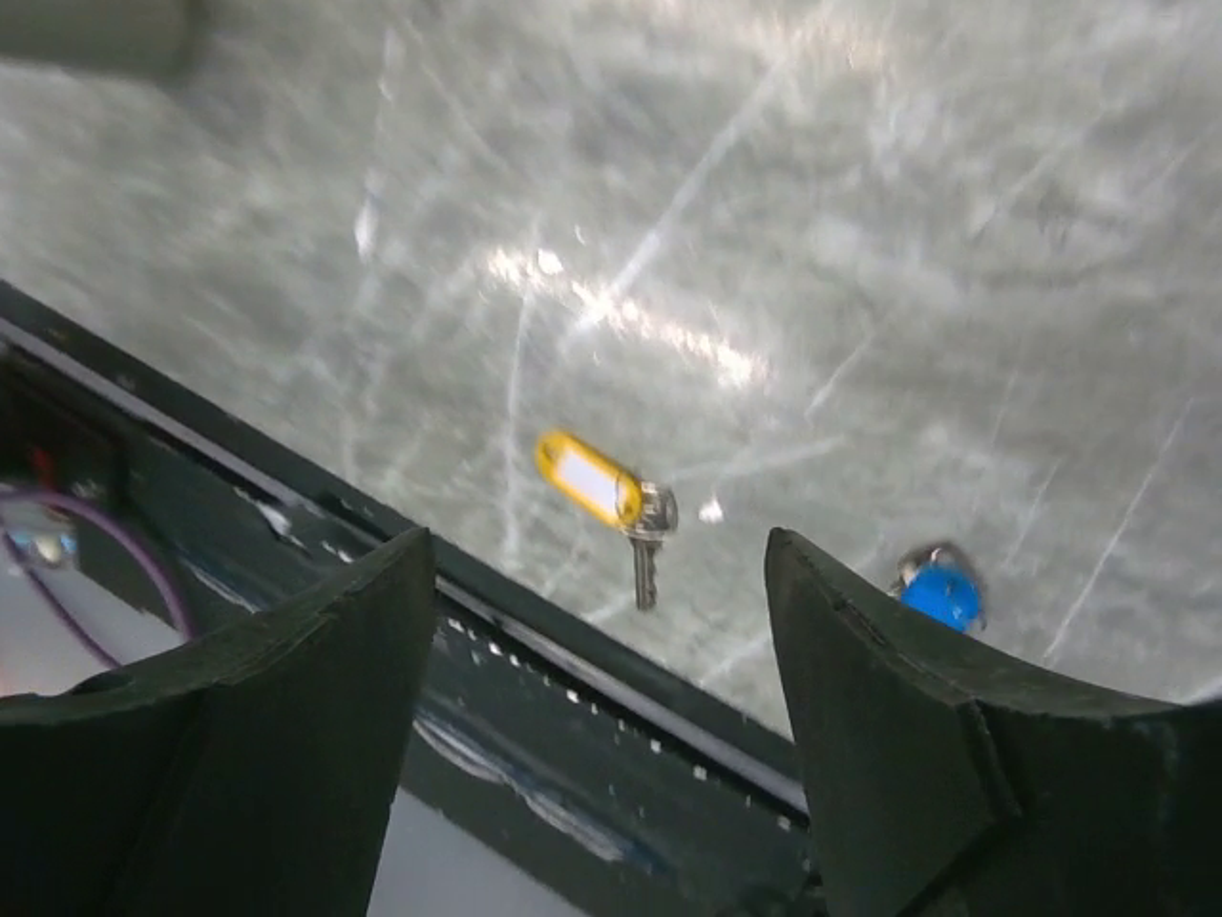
the yellow-tagged key est. width (millimetres) ... 22
the yellow-tagged key length (millimetres) ... 50
